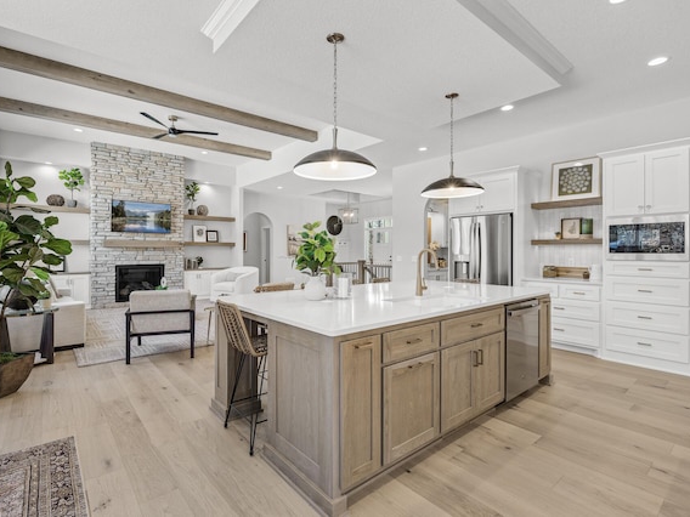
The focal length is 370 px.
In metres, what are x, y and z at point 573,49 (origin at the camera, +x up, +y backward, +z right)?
(1.64, -2.96, 1.79)

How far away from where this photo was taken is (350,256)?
13887 mm

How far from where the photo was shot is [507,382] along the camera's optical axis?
2915 millimetres

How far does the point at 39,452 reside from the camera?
86.5 inches

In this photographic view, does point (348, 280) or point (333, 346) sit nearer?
point (333, 346)

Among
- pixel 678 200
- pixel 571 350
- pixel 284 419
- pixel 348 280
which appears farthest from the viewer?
pixel 571 350

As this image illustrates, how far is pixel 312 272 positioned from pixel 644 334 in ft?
12.4

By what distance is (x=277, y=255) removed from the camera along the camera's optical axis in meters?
11.0

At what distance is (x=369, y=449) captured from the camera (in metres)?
1.91

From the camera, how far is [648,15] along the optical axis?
2550mm

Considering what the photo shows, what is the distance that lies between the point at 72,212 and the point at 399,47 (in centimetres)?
748

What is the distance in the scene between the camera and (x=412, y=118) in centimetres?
404

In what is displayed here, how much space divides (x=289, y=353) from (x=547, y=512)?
146 cm

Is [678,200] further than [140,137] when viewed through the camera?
No

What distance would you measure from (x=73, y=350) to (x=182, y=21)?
4004 mm

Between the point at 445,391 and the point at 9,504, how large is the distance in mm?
2357

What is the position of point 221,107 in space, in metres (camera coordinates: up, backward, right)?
(2.18, -5.28, -1.78)

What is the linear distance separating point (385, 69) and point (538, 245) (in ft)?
11.5

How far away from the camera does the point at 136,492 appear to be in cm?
186

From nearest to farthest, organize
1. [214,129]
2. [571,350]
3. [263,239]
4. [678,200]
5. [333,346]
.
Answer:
[333,346], [678,200], [571,350], [214,129], [263,239]

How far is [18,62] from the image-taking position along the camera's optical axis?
3828mm

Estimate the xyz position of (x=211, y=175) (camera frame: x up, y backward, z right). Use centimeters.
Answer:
(205, -901, -328)

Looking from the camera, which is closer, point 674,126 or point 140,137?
point 674,126
